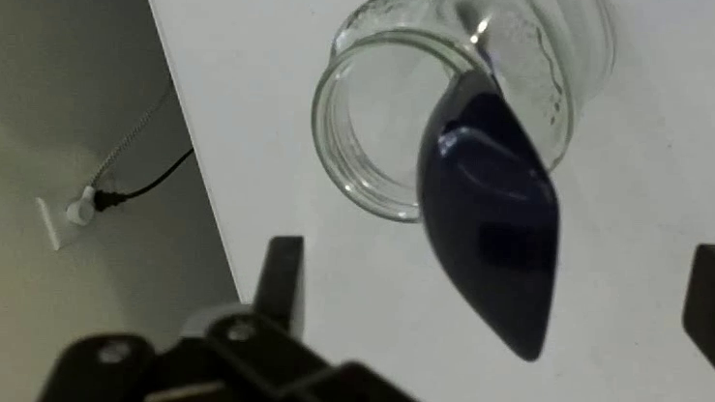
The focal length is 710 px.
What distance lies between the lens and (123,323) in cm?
97.7

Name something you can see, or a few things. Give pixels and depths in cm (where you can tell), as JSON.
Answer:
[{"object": "plugged-in cord", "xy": [87, 205]}, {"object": "spatula", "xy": [491, 209], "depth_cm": 14.1}]

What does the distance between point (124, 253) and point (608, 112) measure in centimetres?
77.5

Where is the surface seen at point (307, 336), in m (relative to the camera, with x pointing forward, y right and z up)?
(0.511, -0.036, -0.097)

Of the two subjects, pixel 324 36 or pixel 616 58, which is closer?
pixel 616 58

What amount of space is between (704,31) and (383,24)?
0.576 feet

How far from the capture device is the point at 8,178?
0.827m

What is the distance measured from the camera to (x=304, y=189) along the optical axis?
45.7cm

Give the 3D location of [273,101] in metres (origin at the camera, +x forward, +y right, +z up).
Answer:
(0.440, -0.052, 0.062)

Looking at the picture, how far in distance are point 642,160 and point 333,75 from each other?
199mm

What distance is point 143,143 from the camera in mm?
1002

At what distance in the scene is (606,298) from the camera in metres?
0.389

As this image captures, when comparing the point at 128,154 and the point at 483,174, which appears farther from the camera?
the point at 128,154

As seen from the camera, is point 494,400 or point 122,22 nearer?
point 494,400

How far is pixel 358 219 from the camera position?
44.8 centimetres

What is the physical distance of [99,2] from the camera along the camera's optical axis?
933 mm

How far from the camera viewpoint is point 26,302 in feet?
2.796

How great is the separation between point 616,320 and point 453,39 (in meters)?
0.250
